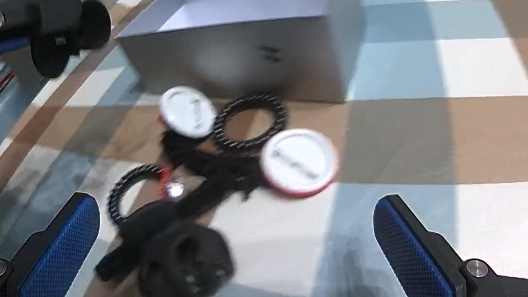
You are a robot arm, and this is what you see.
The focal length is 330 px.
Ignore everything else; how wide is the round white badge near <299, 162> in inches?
Probably around 1.6 inches.
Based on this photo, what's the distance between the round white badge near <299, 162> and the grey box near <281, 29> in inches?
Just about 3.0 inches.
